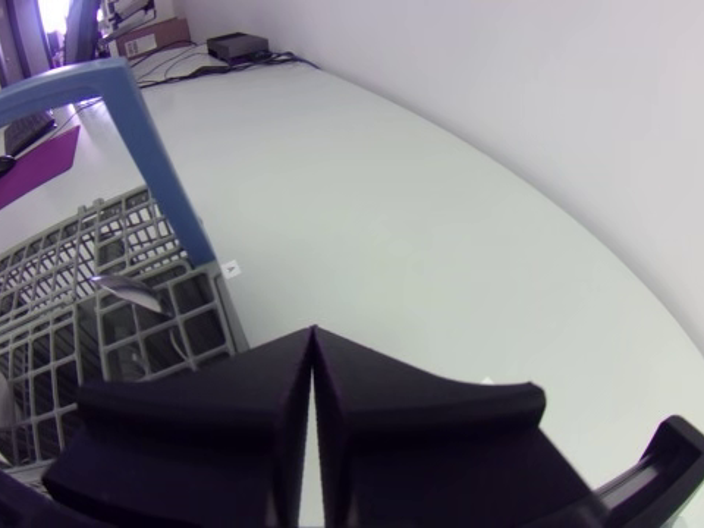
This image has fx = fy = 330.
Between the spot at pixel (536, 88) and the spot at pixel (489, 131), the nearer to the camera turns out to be the spot at pixel (536, 88).
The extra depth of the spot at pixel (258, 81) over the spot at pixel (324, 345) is 53 centimetres.
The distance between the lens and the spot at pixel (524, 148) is 39 centimetres.
